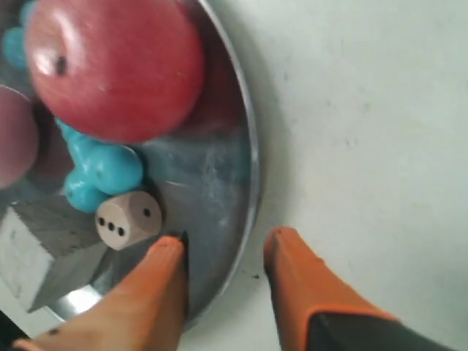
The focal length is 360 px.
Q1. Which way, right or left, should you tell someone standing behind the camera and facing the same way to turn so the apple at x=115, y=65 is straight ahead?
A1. left

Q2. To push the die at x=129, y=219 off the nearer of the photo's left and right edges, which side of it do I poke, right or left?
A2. right

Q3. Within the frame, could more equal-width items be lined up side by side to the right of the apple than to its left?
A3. yes

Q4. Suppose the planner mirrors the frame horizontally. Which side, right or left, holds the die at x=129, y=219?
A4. right

